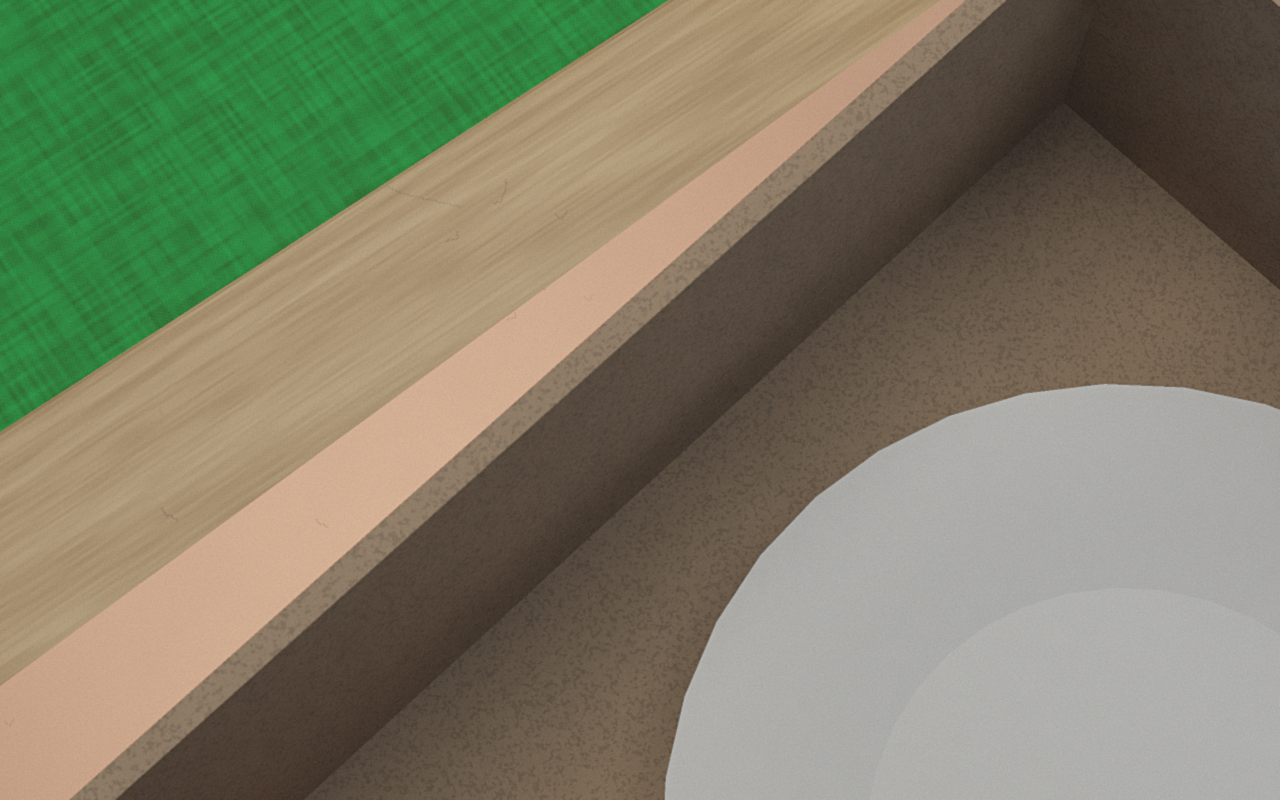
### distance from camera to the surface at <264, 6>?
roughly 1.44 m

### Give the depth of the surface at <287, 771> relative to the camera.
roughly 0.58 m

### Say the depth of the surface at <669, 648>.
roughly 0.63 m

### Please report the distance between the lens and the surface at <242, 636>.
roughly 0.63 m

